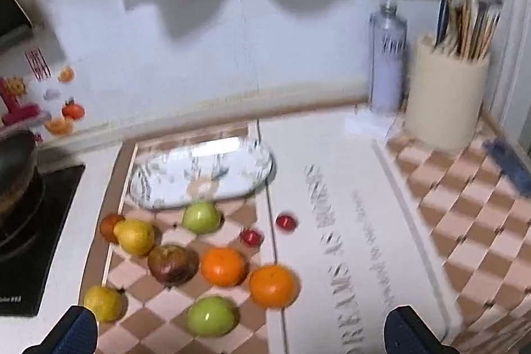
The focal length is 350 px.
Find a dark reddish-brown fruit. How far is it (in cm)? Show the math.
Location: (173, 263)
Endpoints: (173, 244), (173, 286)
Size in pixels = 286 - 244 = 42 px
True size ~ 6.2 cm
Depth = focal length * true size / size in pixels = 350 * 6.2 / 42 = 51.7 cm
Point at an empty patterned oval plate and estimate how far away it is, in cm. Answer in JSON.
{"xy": [204, 172], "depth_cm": 66.7}
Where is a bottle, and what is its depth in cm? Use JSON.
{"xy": [387, 59], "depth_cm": 60.1}
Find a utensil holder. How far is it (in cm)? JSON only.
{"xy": [448, 101], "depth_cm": 51.6}
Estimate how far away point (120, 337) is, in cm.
47.2
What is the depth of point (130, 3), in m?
0.572
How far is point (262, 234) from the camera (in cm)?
55.3
